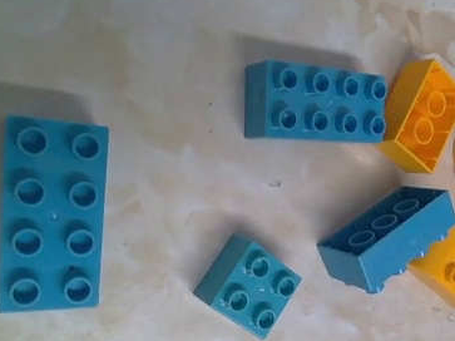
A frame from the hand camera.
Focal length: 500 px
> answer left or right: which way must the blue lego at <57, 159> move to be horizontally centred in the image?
right
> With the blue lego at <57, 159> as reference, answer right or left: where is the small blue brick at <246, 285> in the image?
right
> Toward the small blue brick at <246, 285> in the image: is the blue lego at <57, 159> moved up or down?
down
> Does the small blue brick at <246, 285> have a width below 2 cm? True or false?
false
